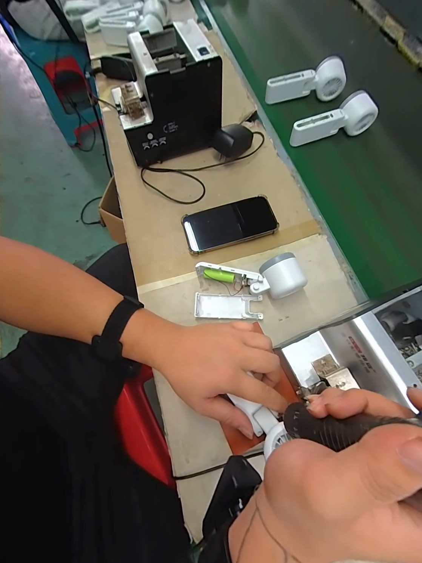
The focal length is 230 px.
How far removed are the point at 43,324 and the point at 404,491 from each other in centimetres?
31.7

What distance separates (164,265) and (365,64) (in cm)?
79.3

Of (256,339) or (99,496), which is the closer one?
(256,339)

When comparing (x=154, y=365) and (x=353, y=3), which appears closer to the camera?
(x=154, y=365)

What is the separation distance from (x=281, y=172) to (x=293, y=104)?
0.873 feet

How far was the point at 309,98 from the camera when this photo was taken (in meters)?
0.56

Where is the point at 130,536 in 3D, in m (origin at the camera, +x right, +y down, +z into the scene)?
(-0.115, 0.361, 0.327)

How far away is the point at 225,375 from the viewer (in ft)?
0.81

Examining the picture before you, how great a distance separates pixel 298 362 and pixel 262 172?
1.174 feet

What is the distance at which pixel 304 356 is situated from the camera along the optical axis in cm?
26.8

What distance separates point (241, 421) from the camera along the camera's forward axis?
0.832 ft

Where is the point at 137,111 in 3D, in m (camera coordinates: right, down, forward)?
(-0.131, -0.304, 0.411)

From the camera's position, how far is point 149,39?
40.8 cm

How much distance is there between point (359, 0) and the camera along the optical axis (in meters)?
0.73

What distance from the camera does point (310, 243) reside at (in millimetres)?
402

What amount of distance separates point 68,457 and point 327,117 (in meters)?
0.75

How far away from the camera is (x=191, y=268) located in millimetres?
393

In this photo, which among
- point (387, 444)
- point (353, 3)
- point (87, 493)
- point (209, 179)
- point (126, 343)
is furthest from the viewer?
point (353, 3)

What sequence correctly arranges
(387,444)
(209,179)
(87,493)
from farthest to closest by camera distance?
(209,179) > (87,493) > (387,444)

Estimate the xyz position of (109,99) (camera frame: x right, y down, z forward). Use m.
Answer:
(-0.244, -0.439, 0.556)

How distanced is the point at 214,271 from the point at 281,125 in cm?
48.7

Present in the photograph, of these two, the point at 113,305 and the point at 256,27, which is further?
the point at 256,27

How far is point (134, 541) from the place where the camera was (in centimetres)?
32.9
